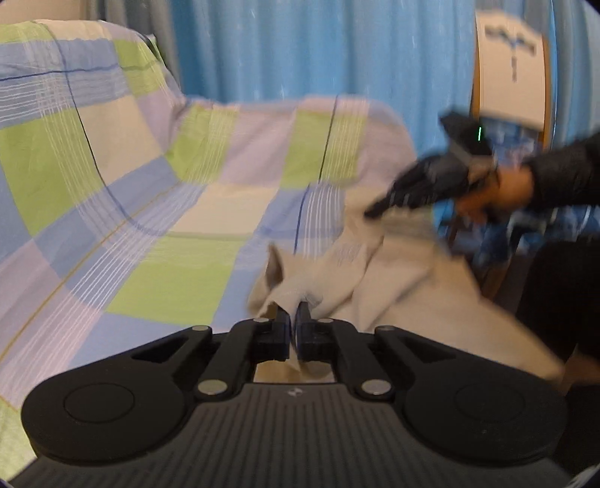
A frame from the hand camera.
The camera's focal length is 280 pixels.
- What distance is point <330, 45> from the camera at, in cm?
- 62.8 centimeters
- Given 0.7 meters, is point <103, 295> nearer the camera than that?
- yes
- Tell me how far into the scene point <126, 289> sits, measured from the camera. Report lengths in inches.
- 12.3 inches
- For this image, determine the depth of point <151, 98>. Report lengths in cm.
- 49.9 centimeters
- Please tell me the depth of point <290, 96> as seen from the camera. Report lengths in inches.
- 27.4 inches
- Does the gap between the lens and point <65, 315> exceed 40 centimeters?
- no
